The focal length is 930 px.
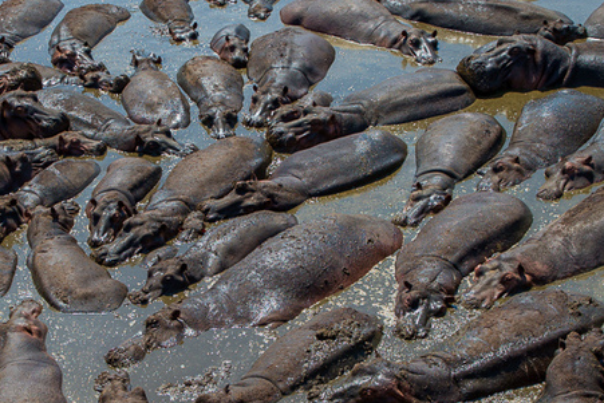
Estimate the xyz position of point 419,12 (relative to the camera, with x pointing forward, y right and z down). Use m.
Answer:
(11.14, 1.37, -2.19)

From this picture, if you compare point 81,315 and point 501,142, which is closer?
point 81,315

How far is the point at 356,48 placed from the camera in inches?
428

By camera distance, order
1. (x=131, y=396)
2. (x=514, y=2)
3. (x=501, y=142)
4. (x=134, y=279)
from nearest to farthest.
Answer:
1. (x=131, y=396)
2. (x=134, y=279)
3. (x=501, y=142)
4. (x=514, y=2)

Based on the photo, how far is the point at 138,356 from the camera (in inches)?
250

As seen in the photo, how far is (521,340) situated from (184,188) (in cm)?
335

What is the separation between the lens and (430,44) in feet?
34.5

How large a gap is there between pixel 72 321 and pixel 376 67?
5036 millimetres

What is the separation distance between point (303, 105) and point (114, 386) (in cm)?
400

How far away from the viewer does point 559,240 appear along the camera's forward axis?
7124mm

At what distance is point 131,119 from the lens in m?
9.41

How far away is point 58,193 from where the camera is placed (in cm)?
831

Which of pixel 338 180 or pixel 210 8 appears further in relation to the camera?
pixel 210 8

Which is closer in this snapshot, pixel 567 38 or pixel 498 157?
pixel 498 157

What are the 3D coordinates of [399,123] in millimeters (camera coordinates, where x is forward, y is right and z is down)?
(9247, 951, -751)

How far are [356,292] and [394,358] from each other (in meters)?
0.80

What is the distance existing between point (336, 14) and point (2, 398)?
680cm

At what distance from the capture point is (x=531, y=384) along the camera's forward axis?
603 centimetres

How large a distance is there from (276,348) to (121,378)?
106 centimetres

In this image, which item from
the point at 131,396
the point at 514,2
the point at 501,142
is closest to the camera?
the point at 131,396

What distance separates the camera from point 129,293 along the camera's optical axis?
278 inches

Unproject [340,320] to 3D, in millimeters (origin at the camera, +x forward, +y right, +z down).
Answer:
(6390, 267, 827)

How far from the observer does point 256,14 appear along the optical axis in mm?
11633
